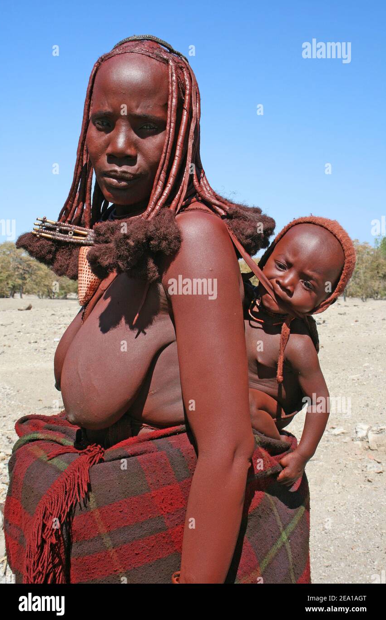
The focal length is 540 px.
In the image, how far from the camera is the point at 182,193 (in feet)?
5.08

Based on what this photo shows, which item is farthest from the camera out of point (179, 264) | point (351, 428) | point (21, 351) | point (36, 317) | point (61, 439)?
point (36, 317)

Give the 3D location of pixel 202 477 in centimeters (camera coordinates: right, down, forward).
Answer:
(2, 42, 137)

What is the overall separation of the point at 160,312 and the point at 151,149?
1.56 ft

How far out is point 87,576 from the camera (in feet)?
4.94

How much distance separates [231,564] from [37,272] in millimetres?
27641

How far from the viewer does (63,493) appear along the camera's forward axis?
1486mm

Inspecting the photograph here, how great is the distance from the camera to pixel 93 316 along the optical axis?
1.67 meters

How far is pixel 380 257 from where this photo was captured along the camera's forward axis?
28.8m

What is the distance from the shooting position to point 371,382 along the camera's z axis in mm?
7903

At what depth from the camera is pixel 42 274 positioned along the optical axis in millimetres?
27692

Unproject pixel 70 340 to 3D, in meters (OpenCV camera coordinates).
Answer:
(-0.43, 0.11, 1.90)

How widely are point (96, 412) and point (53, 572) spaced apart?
0.45m

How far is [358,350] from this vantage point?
10.1 m

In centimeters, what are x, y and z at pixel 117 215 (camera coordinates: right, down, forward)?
(-25, -31, 178)

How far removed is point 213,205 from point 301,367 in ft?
2.61

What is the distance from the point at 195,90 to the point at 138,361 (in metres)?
0.84

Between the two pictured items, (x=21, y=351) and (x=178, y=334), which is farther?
(x=21, y=351)

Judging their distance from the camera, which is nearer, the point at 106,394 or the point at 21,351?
the point at 106,394

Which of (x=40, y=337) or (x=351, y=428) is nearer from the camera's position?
(x=351, y=428)

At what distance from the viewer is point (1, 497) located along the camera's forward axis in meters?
3.95

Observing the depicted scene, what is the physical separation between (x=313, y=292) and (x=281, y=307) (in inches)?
5.9

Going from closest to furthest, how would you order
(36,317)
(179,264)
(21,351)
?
(179,264), (21,351), (36,317)
